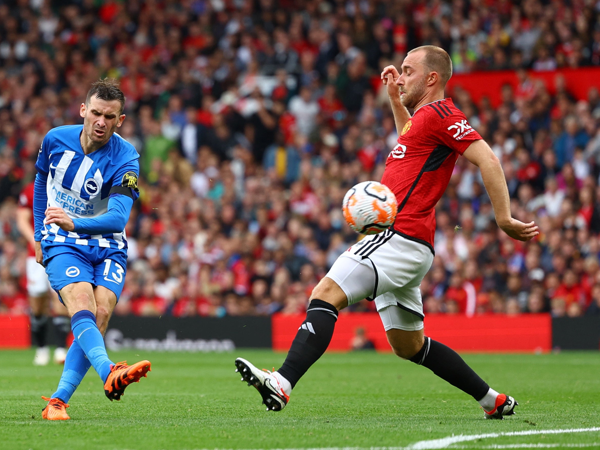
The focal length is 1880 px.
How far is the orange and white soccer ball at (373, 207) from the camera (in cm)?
1061.7
